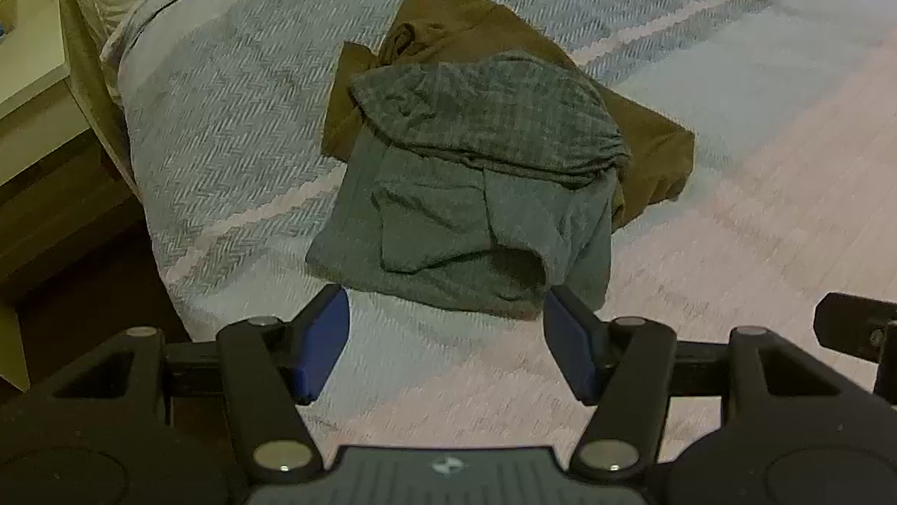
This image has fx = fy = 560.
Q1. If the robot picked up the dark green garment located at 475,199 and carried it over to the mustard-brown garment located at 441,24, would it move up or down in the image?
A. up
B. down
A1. A. up

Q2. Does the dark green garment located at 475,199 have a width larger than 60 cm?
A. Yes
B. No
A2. B. No

